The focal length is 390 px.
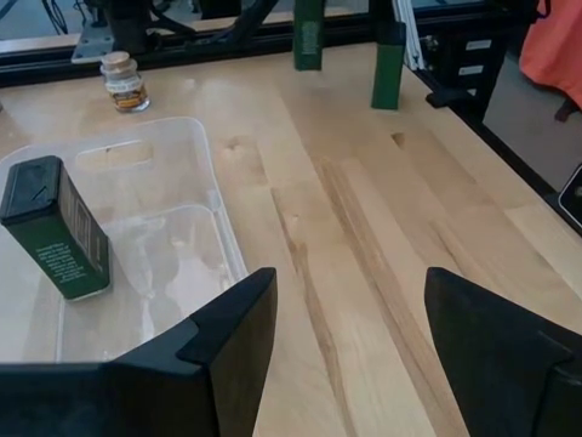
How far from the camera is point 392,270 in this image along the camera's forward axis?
0.956ft

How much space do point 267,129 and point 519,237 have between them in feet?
0.903

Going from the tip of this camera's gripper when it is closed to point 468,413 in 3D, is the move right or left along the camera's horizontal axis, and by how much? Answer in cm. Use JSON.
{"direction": "right", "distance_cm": 2.1}

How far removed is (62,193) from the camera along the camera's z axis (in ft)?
0.825

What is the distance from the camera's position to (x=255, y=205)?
350mm

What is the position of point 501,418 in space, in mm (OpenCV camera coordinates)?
(38, 36, 68)

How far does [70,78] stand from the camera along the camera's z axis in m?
0.551

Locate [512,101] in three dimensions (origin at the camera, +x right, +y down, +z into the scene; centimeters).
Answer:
(126.2, -66.8, 216.2)

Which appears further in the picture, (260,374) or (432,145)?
(432,145)

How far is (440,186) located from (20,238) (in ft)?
1.059

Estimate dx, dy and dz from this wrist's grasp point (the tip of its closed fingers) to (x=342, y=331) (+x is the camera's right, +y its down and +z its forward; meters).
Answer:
(0.018, 0.055, 0.149)

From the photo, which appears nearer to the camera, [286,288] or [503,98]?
[286,288]

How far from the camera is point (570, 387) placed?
2.02 inches

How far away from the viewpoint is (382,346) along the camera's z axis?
0.249m

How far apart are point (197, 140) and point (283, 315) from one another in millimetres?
241

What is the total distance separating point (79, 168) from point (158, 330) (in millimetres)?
222

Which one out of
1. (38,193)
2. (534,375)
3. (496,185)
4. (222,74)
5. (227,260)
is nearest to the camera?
(534,375)

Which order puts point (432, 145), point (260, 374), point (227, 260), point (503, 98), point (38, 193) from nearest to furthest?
point (260, 374), point (38, 193), point (227, 260), point (432, 145), point (503, 98)

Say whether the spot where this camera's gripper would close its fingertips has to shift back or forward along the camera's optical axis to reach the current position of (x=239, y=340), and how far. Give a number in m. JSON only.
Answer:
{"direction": "back", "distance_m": 0.037}

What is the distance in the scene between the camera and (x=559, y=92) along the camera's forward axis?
2.199m

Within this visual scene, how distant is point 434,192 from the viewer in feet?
1.153

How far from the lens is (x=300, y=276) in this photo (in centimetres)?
29.3

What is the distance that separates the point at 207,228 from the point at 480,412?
0.281 m

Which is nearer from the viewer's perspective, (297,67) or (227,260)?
(227,260)

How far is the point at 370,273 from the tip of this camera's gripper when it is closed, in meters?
0.187

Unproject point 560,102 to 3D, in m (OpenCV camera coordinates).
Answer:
(1.530, -0.657, 2.129)

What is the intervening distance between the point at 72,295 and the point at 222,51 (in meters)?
0.419
